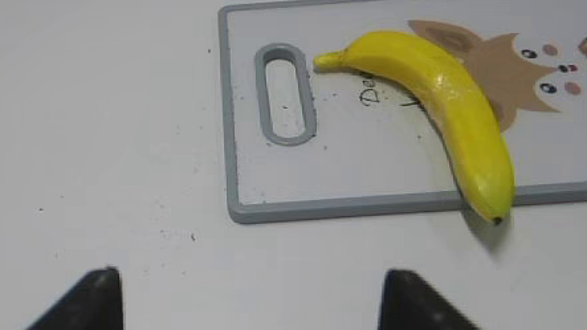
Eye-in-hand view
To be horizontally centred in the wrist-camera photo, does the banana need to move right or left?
left

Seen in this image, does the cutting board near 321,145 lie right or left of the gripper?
right

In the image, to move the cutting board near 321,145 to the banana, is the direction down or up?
up

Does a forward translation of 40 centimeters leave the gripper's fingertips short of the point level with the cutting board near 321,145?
No

